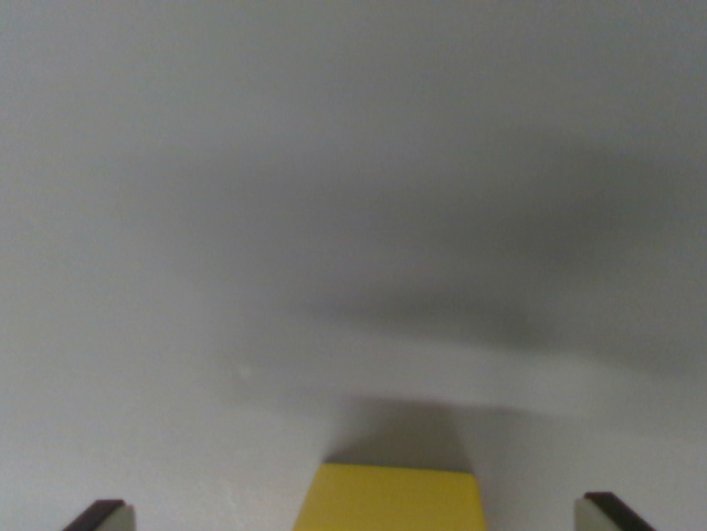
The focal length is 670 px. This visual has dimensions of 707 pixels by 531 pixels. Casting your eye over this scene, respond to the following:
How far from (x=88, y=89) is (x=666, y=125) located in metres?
0.159

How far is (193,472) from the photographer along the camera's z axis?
0.199 metres

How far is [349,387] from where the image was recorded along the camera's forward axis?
0.193 metres

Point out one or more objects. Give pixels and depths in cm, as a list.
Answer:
- cube (388, 499): 17.0 cm
- table (221, 221): 19.3 cm

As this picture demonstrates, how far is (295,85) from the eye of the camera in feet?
0.617

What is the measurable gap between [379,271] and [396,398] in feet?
0.120

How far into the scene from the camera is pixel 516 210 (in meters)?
0.185

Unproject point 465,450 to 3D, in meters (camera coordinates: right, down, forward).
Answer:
(0.030, 0.050, 0.191)

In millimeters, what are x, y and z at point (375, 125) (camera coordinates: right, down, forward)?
(5, -41, 187)

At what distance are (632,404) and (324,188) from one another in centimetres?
10.3

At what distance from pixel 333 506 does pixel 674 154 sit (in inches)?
4.99

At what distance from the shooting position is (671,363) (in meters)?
0.184

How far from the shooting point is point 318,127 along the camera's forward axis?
18.8 centimetres

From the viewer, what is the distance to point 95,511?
133mm

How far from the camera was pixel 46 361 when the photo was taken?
0.656ft
